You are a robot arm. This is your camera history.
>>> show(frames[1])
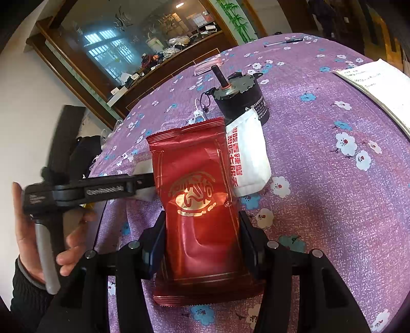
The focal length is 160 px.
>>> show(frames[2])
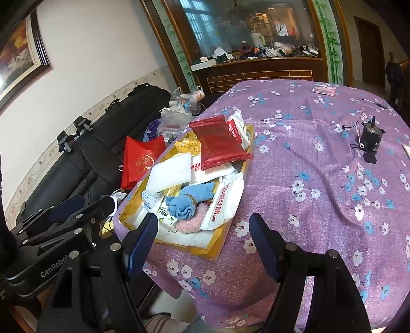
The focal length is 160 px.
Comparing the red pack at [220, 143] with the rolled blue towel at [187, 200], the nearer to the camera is the rolled blue towel.
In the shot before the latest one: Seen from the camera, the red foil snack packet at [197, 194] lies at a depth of 5 inches.
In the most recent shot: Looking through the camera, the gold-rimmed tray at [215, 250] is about 7 inches away.
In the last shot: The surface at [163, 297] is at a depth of 28 inches.
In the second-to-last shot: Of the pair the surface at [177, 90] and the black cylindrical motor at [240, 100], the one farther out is the surface at [177, 90].
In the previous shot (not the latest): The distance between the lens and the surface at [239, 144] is 5 inches.
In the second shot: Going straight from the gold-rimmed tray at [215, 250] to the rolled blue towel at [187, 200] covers 3 inches.
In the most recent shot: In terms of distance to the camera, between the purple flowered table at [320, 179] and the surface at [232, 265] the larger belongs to the purple flowered table at [320, 179].
